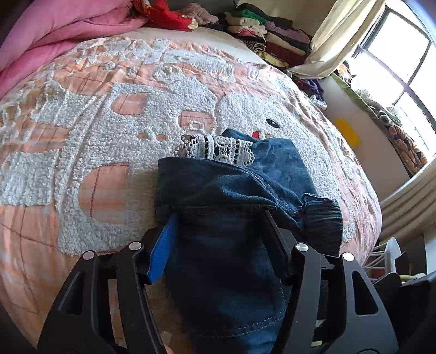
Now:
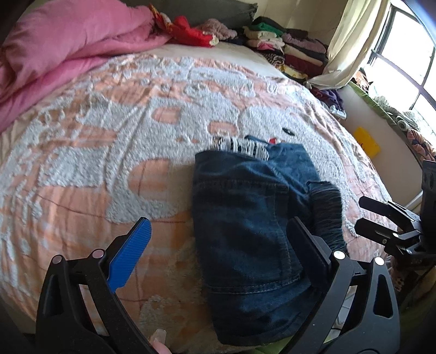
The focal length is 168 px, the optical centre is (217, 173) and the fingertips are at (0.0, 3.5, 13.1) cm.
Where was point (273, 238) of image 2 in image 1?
[263, 273]
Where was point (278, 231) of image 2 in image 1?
[268, 263]
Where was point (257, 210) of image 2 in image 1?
[238, 238]
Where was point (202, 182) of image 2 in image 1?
[166, 205]
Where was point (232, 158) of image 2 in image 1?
[205, 170]
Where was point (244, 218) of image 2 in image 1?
[222, 250]
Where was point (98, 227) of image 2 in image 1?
[52, 260]
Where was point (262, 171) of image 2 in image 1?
[244, 190]
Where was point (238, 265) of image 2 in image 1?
[223, 306]
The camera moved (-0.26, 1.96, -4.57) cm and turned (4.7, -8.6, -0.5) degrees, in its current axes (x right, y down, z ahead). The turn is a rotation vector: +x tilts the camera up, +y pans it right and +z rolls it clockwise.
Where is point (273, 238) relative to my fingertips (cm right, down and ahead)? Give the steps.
Match in image 1: (263, 273)
Lens distortion: too large to triangulate
Estimated depth ≈ 12.0 cm
Right of the camera ≈ 4.4 cm
Down from the camera ≈ 5.1 cm
From the fingertips = (right, down, depth) - fingertips = (4.4, 5.1, 12.0) - (0.0, 3.5, 13.1) = (4.4, 1.6, -1.1) cm
Between the fingers? maybe
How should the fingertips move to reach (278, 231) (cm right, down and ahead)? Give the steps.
Match in image 1: (268, 263)
Lens distortion: too large to triangulate
Estimated depth ≈ 12.5 cm
Right of the camera ≈ 4.9 cm
Down from the camera ≈ 4.7 cm
From the fingertips = (right, down, depth) - fingertips = (4.9, 4.7, 12.5) - (0.0, 3.5, 13.1) = (4.9, 1.2, -0.6) cm
Between the fingers? maybe
